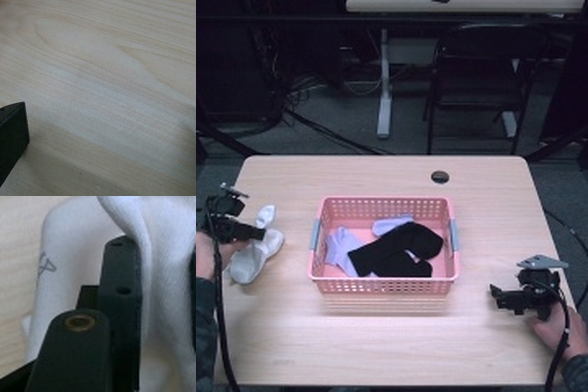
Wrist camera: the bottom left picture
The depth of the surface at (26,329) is 6.8 inches.
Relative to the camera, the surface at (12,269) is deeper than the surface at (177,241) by 3.0 inches.
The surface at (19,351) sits 6.9 inches from the camera.
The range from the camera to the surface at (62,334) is 2.9 inches.
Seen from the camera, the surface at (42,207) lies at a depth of 7.1 inches.
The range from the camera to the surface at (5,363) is 6.9 inches.
